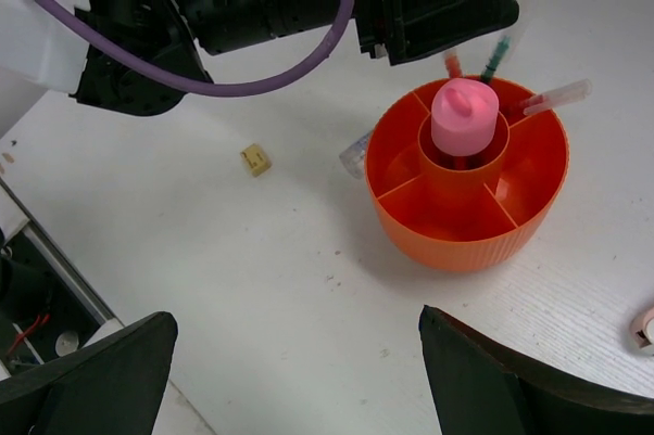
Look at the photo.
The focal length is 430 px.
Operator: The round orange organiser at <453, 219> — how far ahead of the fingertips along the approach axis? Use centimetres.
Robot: Looks like 18.0 cm.
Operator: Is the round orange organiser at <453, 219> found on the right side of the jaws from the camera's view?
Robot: Yes.
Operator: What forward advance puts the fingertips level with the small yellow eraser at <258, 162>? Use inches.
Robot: Around 12.2 in to go.
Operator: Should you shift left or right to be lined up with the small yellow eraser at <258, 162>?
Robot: That's left.
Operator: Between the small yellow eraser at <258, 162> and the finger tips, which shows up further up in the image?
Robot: In the image, the small yellow eraser at <258, 162> appears further up.
